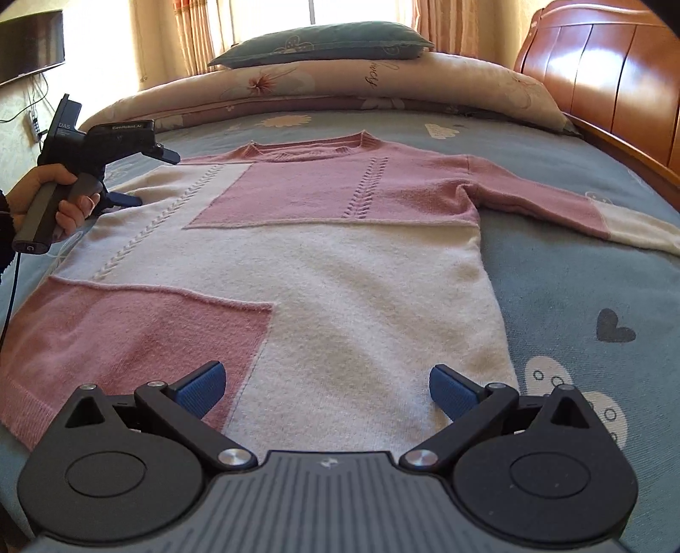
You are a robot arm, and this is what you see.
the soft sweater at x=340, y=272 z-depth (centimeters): 21.6
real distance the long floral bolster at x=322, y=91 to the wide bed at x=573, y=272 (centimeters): 81.9
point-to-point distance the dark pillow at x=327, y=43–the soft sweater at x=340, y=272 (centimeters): 89.7
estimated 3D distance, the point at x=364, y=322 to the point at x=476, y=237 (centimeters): 12.2
